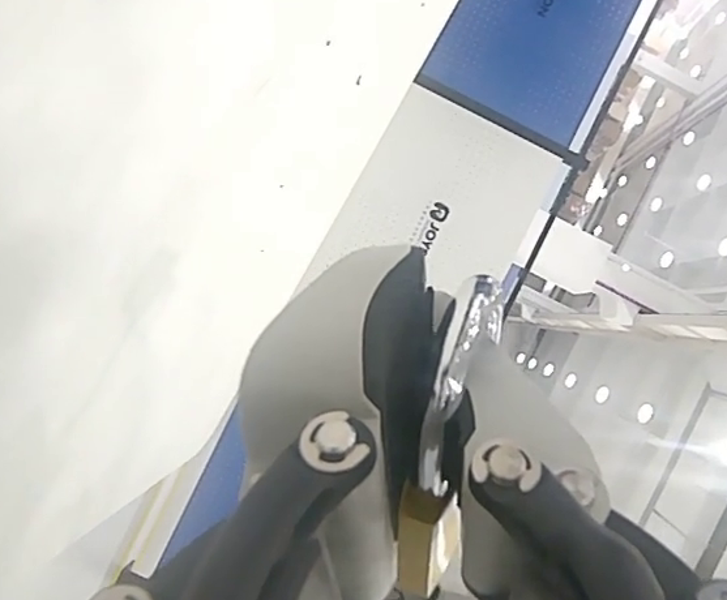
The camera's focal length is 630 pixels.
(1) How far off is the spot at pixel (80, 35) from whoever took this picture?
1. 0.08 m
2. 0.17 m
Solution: 2
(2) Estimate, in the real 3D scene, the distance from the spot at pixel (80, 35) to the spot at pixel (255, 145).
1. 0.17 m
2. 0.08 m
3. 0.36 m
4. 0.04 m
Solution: 1
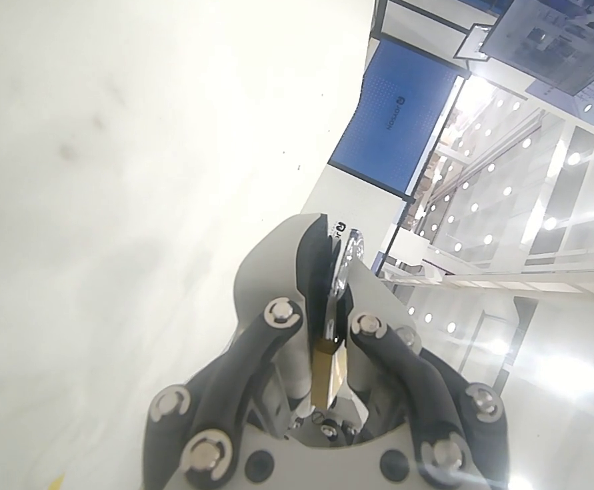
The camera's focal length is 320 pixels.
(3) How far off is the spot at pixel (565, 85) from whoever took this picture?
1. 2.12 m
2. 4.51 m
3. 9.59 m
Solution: 1
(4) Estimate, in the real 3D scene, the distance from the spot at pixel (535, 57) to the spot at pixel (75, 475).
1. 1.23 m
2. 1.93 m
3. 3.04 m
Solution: 3
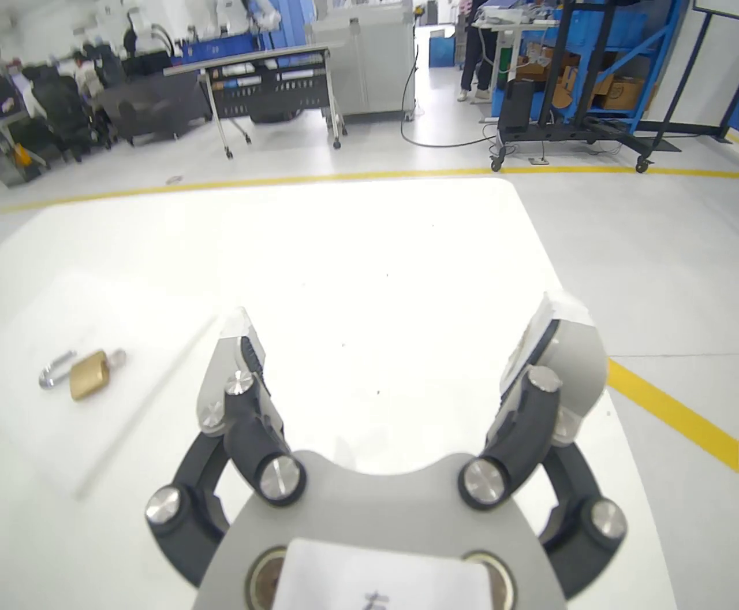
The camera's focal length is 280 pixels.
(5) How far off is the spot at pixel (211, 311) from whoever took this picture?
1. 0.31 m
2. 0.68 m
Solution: 1
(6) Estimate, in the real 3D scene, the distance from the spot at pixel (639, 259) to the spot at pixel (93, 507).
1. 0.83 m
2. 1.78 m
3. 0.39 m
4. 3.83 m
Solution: 2
